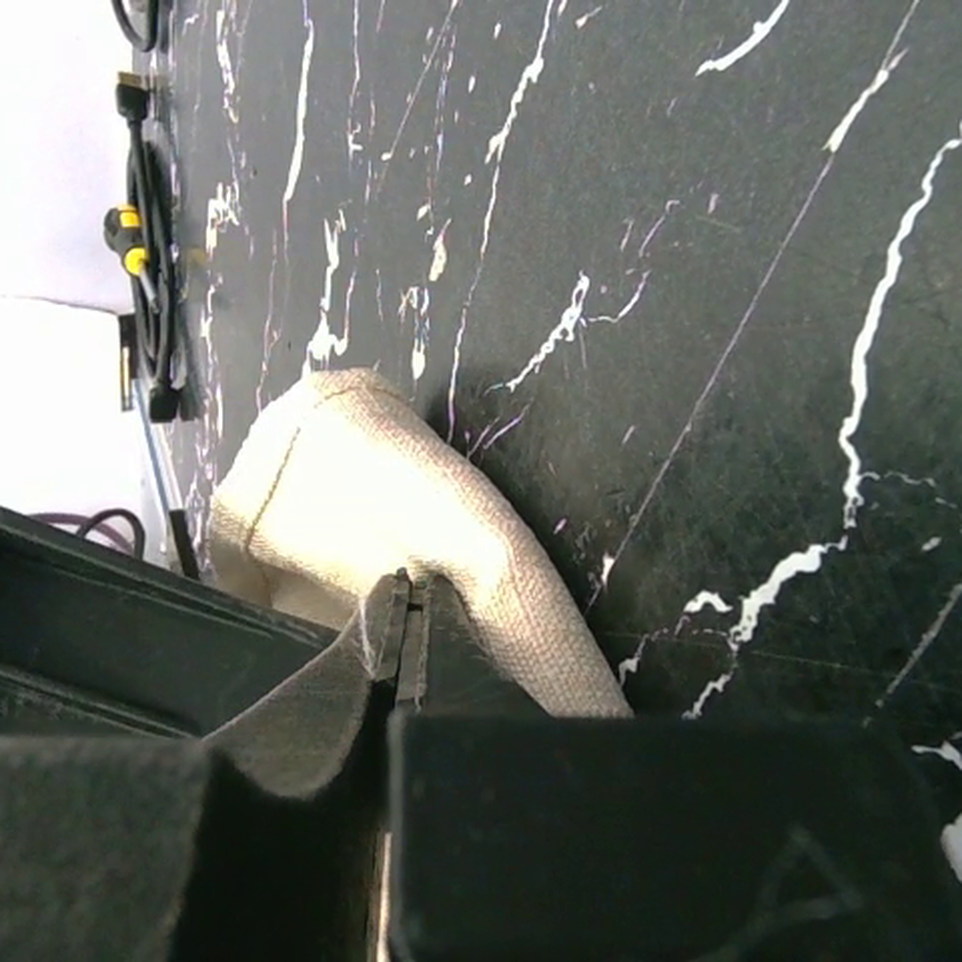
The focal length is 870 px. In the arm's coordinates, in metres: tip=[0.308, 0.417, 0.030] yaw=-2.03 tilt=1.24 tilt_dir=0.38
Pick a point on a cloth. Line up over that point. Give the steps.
Cloth: at (351, 500)
Going straight down, the gripper lands at: (486, 581)
Gap right in the picture: about -0.010 m
Gap up in the picture: about 0.015 m
Picture right, in the arm's axes = (cos(yaw), sin(yaw)) = (cos(-2.03), sin(-2.03)) = (-0.443, -0.896)
Picture up, in the arm's axes = (-sin(yaw), cos(yaw)) = (0.896, -0.443)
Move = gap right * picture right + gap up * picture up = -0.010 * (-0.443, -0.896) + 0.015 * (0.896, -0.443) = (0.018, 0.002) m
New position = tip + move = (0.308, 0.417) + (0.018, 0.002) = (0.326, 0.419) m
Length of the move = sqrt(0.018^2 + 0.002^2) = 0.018 m
Lined up already (within 0.02 m)? 0.018 < 0.02, so yes
